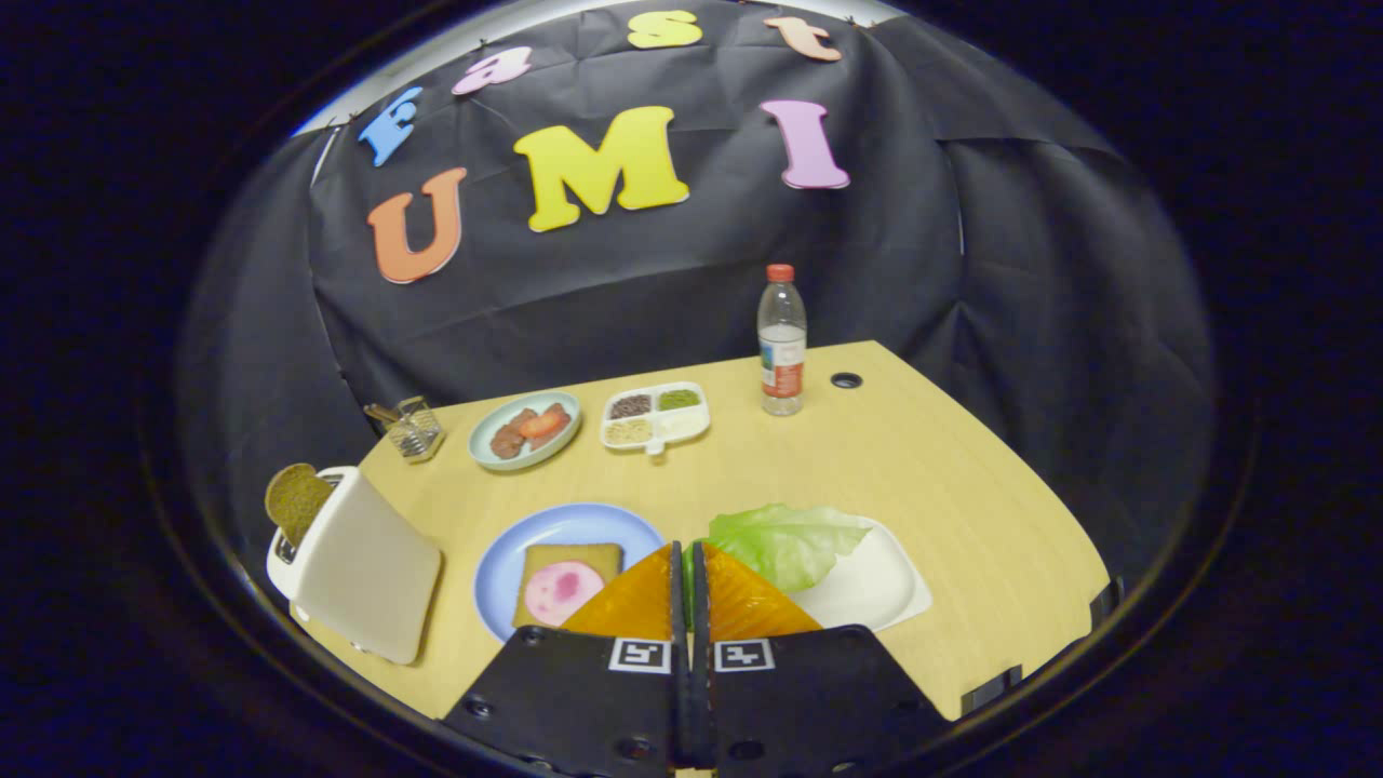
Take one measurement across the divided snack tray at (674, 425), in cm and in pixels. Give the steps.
Real size: about 16.4 cm
Edges: (601, 429), (709, 410)
Apparent size = sqrt((709 - 601)^2 + (429 - 410)^2) = 110 px
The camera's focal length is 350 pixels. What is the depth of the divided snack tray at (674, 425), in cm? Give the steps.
Distance from the camera = focal length * real size / apparent size = 350 * 16.4 / 110 = 52.2 cm
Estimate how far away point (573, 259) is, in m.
0.67
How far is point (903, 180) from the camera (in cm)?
58.1
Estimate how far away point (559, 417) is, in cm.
53.4
